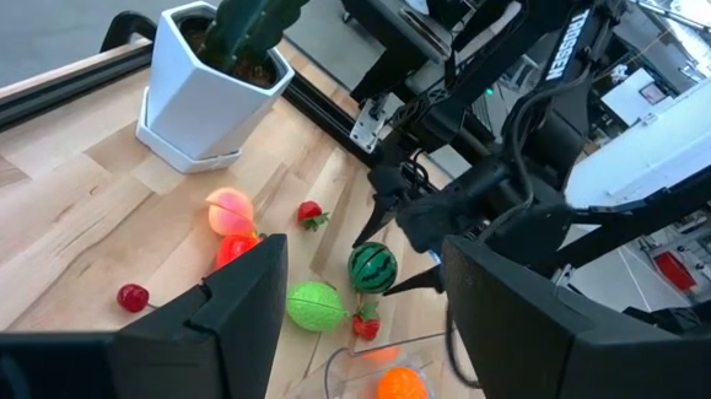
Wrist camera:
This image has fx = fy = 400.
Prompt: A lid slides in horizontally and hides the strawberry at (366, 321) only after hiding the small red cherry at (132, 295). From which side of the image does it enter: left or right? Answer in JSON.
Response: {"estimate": "left"}

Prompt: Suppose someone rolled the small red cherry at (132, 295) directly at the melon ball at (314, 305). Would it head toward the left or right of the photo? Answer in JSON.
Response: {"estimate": "right"}

